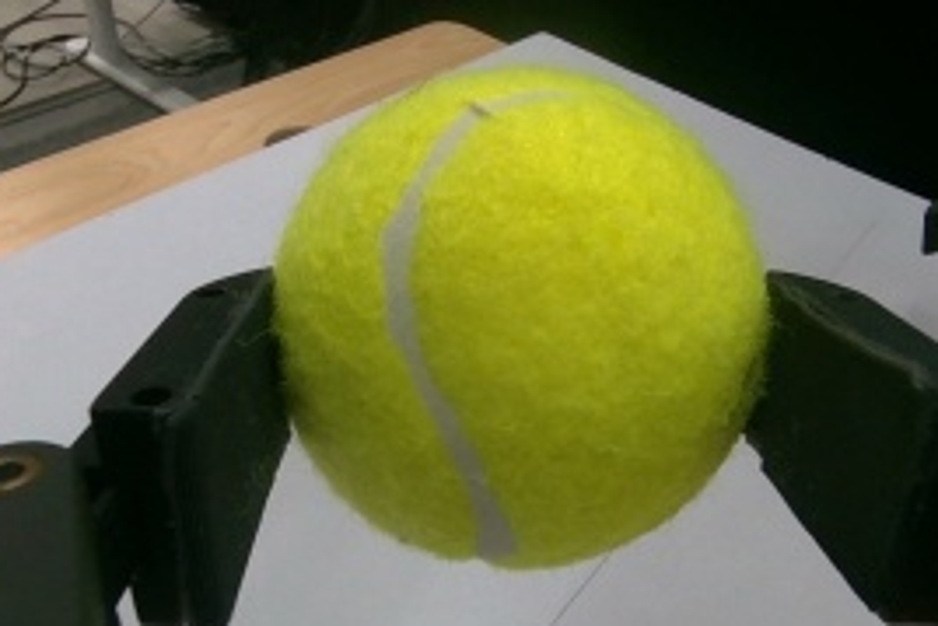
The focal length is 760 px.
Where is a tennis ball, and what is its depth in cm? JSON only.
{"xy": [523, 299], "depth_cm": 7.0}
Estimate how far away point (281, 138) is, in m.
0.50
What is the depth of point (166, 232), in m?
0.38
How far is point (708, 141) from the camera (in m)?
0.53
